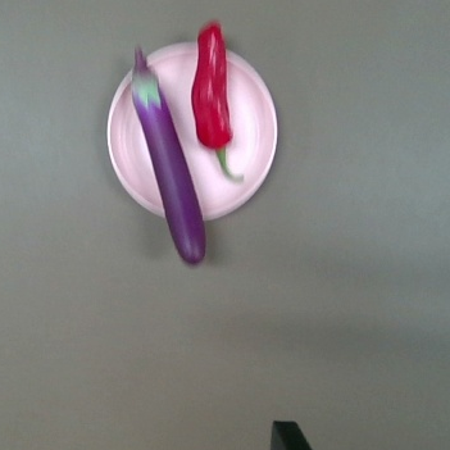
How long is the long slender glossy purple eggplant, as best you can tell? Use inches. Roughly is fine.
10

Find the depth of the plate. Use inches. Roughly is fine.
24

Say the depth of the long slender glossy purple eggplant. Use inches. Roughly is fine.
22

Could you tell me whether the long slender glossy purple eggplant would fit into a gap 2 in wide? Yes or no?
Yes

